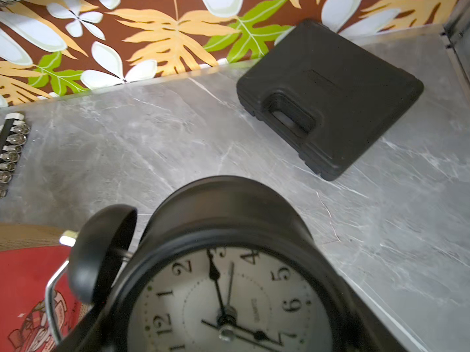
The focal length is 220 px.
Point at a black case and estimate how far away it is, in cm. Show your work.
Position in the image: (331, 96)
Edge pixels: (277, 44), (379, 137)
Apparent size = √((379 − 277)² + (137 − 44)²) = 138 px
Actual size ≈ 22.6 cm
Depth = focal length × actual size ÷ apparent size = 220 × 22.6 ÷ 138 = 36.0 cm
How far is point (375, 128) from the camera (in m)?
0.321
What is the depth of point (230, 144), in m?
0.443
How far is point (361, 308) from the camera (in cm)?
6.6
